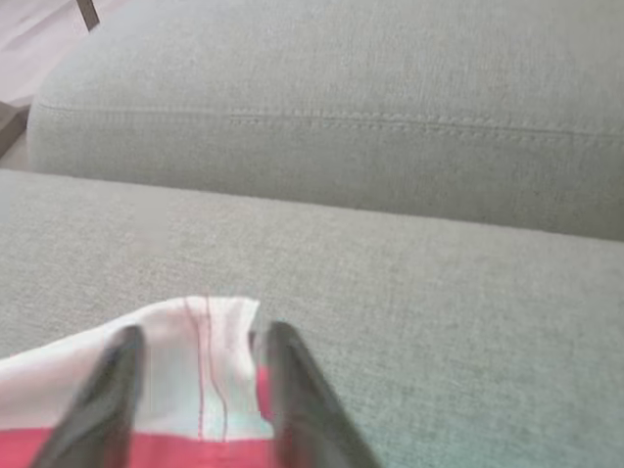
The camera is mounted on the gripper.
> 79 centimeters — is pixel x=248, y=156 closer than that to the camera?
Yes
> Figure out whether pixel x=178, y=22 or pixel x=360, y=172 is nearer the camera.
Pixel x=360, y=172
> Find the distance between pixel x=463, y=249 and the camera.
18.7 centimeters
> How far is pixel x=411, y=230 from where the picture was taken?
19.6 centimeters
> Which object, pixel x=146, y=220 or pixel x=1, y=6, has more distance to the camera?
Pixel x=1, y=6
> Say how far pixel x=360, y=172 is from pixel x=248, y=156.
8.0 centimeters
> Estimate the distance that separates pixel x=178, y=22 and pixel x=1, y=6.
202.4 centimeters
